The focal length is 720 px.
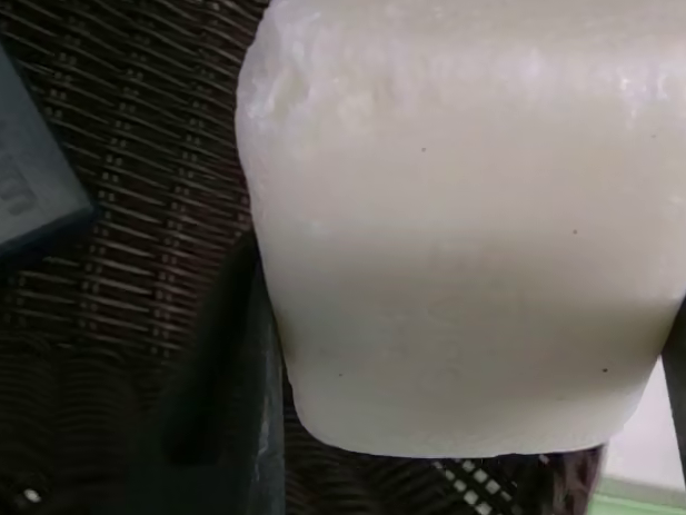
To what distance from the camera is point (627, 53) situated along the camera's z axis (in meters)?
0.074

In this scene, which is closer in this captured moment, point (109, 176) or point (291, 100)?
point (291, 100)

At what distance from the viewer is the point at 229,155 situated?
0.835ft

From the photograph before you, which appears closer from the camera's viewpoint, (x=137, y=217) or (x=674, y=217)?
(x=674, y=217)

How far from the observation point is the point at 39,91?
9.17 inches

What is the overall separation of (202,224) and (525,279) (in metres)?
0.175

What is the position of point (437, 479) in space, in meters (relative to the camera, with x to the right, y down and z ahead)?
(0.028, 0.064, 0.206)

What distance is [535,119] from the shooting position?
3.03 inches

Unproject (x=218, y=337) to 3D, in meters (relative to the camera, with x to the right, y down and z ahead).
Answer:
(-0.015, 0.010, 0.089)

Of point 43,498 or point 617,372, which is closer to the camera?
point 617,372

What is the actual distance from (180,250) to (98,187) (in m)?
0.033

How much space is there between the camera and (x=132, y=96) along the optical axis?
0.801 feet

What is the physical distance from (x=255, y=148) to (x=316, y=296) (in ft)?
0.070

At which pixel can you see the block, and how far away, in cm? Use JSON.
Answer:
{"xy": [494, 198], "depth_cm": 8.3}

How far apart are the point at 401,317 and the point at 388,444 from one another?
0.026 metres

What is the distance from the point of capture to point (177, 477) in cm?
7.2

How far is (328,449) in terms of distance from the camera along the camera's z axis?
221 mm

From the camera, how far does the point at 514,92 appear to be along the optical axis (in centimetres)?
7.6
